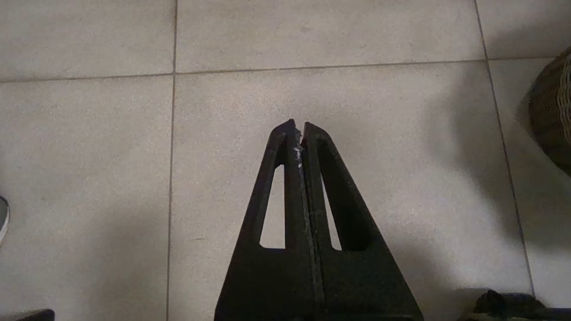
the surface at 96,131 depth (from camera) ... 69 centimetres
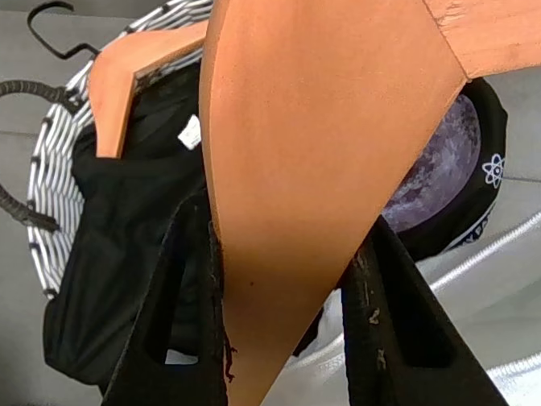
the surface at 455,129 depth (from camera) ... 37 centimetres
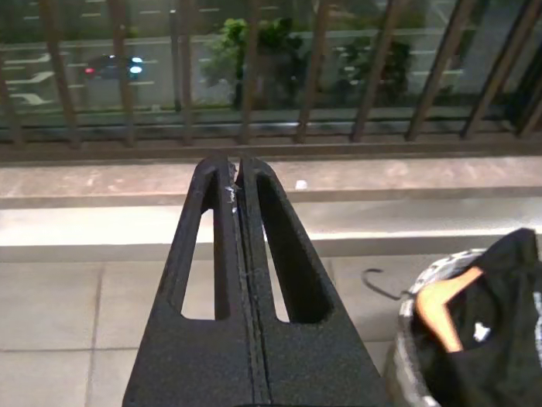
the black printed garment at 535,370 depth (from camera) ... 86 centimetres
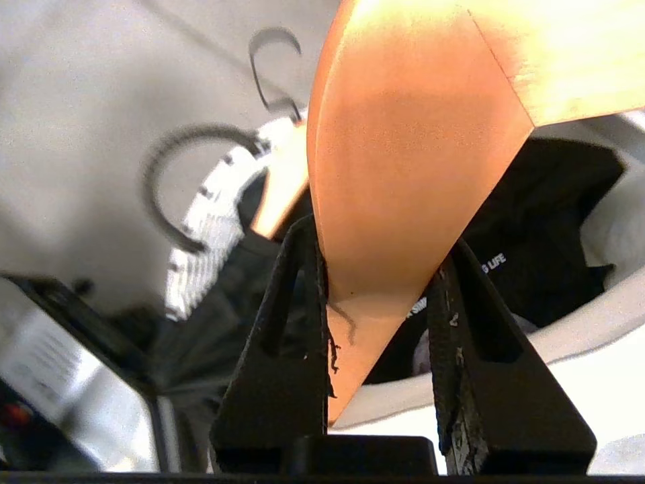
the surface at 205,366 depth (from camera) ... 39 centimetres
